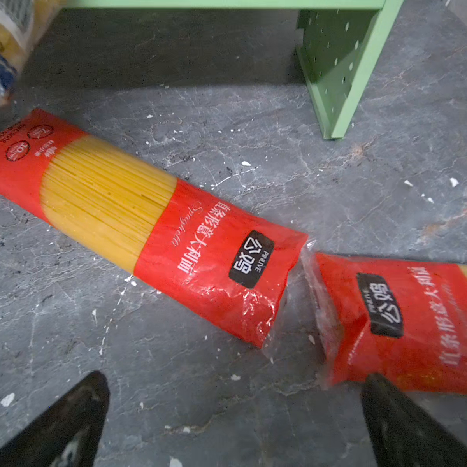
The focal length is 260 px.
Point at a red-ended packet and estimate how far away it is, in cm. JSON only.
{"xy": [218, 258], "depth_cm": 18.3}
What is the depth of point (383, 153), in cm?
27.7
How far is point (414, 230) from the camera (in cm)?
23.4
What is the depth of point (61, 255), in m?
0.214
